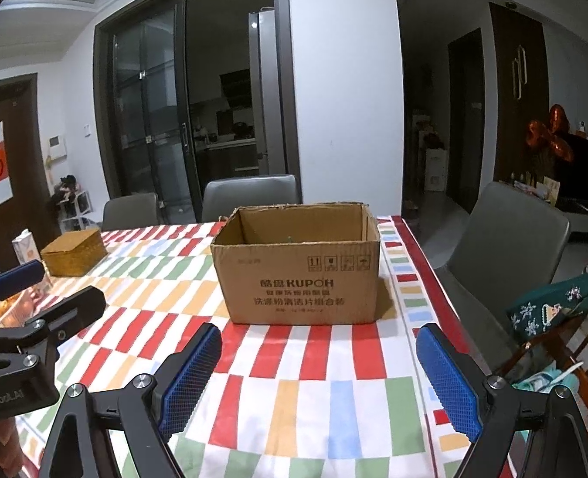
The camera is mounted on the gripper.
the spot at (385, 117)-the spot at (456, 250) closer to camera: The spot at (456, 250).
estimated depth of the spot at (383, 140): 4.5 feet.
the spot at (127, 167) distance from viewpoint: 5.9 feet.
estimated 3D distance, the spot at (200, 440) to the spot at (127, 167): 7.0 feet.
sensor-to-spot at (314, 196) distance: 5.2 feet.
the spot at (200, 440) z distance from camera: 0.8 feet.
the spot at (458, 300) depth value: 2.4 feet.
